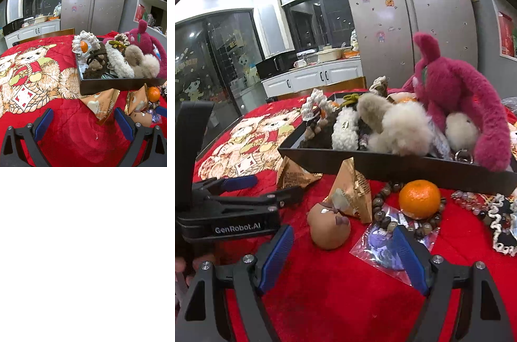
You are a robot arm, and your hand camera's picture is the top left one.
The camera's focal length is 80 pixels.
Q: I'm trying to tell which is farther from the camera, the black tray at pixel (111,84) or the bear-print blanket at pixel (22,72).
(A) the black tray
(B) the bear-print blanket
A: (B)
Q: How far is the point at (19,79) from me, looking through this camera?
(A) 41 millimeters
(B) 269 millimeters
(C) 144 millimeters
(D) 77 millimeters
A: (C)
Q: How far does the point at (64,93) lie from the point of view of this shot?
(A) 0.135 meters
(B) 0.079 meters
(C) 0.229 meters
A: (A)
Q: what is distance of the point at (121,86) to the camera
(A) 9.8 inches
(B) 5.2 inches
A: (B)
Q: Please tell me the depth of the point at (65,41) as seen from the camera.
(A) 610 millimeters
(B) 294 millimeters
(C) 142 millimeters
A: (B)
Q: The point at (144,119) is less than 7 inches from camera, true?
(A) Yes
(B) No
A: (A)
